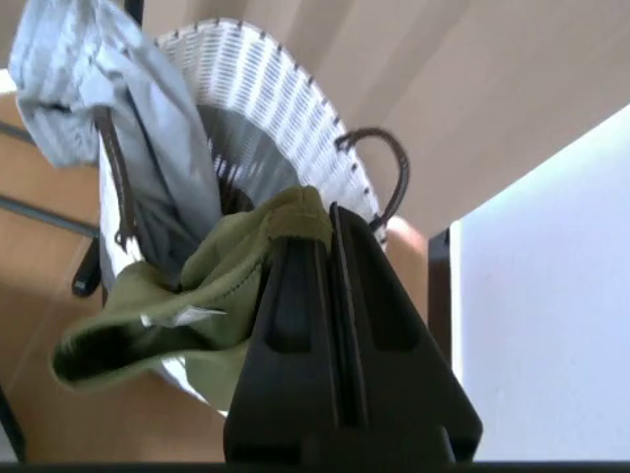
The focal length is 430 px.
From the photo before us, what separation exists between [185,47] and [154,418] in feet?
2.043

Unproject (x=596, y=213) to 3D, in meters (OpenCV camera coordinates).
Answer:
(0.510, -0.042, 0.787)

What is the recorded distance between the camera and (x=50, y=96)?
36.7 centimetres

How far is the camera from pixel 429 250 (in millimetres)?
1220

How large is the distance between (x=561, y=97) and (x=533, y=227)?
10.33 inches

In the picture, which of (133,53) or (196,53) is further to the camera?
(196,53)

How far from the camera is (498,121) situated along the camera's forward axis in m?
0.869

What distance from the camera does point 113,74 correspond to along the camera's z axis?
1.229ft

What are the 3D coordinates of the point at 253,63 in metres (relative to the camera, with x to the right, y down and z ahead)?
(-0.096, -0.274, 0.666)

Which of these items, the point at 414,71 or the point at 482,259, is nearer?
the point at 414,71

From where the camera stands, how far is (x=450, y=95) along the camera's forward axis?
32.54 inches

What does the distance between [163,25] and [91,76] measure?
0.488 m

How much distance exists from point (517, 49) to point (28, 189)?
955mm

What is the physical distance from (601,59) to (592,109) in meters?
0.107

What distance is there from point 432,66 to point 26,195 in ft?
2.706

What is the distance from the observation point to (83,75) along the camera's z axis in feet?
1.187

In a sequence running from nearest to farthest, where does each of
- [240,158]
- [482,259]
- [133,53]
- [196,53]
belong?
[133,53], [196,53], [240,158], [482,259]

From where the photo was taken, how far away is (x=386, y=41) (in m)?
0.744

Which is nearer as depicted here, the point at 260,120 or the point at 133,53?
the point at 133,53

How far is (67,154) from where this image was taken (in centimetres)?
46.2

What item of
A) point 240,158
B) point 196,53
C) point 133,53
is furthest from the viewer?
point 240,158

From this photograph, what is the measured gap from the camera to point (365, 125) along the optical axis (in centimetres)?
90.9

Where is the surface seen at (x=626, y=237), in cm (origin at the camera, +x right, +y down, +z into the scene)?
(51.5, 0.1, 71.9)
